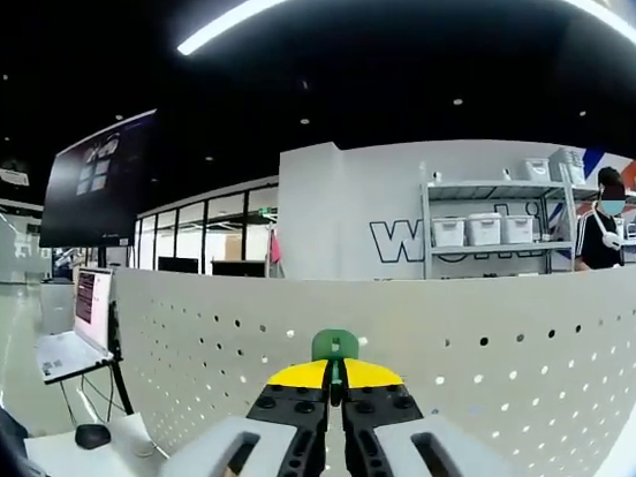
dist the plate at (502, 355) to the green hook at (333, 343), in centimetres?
10.8
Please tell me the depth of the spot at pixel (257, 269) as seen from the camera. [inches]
126.5
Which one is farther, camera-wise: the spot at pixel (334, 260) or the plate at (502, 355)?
spot at pixel (334, 260)
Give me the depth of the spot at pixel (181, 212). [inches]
179.5
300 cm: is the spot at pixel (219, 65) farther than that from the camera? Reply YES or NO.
NO.
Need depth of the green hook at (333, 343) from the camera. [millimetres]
119
